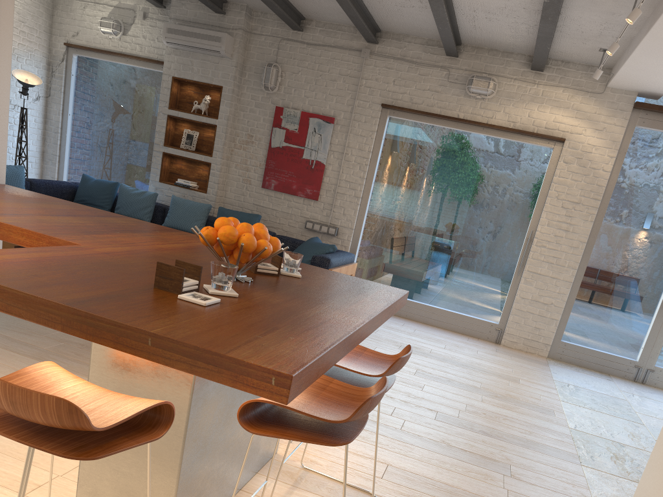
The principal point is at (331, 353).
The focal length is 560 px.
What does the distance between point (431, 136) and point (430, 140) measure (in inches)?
1.9

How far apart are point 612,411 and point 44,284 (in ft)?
15.6

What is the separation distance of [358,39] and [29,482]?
593 centimetres

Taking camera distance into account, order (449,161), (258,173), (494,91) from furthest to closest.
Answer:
(258,173), (449,161), (494,91)

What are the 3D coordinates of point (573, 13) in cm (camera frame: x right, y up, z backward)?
(195, 274, -454)

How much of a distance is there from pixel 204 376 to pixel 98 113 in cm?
752

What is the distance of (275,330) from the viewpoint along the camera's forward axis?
1581 millimetres

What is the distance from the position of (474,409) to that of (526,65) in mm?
3946

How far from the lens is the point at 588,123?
5.85 m

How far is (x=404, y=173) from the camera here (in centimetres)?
656

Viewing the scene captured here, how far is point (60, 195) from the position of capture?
22.6 ft

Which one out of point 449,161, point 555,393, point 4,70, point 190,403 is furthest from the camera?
point 449,161

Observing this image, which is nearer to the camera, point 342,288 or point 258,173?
point 342,288

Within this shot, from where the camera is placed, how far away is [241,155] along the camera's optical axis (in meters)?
6.97

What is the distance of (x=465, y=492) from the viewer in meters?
2.90

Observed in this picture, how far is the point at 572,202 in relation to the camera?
238 inches

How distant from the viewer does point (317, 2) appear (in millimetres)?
5745

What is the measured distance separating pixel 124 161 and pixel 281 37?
2.65m

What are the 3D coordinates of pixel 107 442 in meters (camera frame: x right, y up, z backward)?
(-0.57, -0.23, -1.44)

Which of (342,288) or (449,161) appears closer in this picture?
(342,288)

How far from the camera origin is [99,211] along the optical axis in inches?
124

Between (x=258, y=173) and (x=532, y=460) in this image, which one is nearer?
(x=532, y=460)

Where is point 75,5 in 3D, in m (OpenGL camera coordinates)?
(-3.25, 4.42, -7.16)
